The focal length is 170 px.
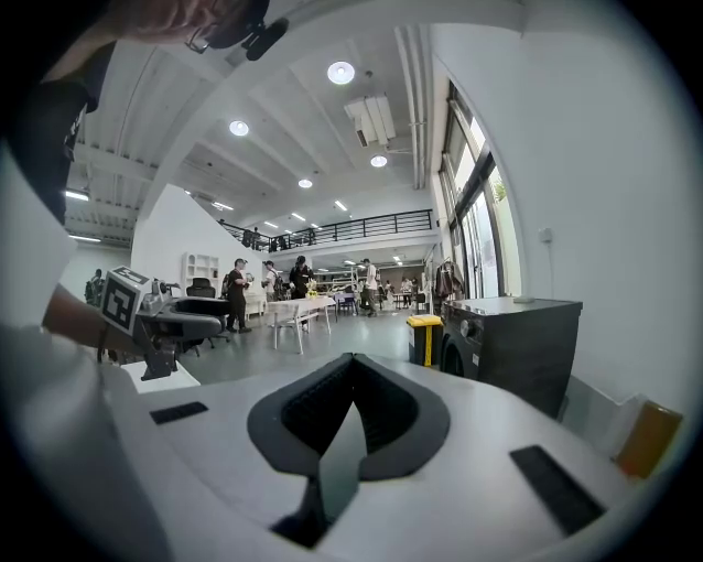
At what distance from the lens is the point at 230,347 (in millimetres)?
2323

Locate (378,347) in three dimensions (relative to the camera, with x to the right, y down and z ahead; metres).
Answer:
(0.418, 1.047, 2.493)

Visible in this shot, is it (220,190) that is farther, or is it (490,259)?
(220,190)

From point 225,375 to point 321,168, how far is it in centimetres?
654.1

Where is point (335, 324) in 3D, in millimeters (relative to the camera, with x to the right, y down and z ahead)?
(-405, 1102, 4135)

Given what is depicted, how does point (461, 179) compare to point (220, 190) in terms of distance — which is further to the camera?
point (220, 190)

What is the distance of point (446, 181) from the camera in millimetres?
4176

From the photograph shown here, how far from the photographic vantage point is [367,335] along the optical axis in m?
3.15

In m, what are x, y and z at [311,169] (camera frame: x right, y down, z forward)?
(-1.560, -4.243, 5.480)

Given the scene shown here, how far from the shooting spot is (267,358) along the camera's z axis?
2067mm

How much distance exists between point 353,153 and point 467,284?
5.35m

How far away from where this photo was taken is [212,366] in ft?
5.25

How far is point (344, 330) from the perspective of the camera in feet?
11.92

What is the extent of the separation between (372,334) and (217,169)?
24.650ft

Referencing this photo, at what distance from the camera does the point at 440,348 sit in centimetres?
173.9

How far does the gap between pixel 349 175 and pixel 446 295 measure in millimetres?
5524

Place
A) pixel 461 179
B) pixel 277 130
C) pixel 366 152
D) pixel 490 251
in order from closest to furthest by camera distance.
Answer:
1. pixel 490 251
2. pixel 461 179
3. pixel 277 130
4. pixel 366 152

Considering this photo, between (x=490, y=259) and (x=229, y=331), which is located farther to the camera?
(x=229, y=331)

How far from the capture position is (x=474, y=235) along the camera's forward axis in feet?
8.83

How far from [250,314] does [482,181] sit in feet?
22.88

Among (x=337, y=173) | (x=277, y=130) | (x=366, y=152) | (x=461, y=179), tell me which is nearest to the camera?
(x=461, y=179)

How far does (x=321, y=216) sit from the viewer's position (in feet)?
21.16

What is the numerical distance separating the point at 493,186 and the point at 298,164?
6.06m
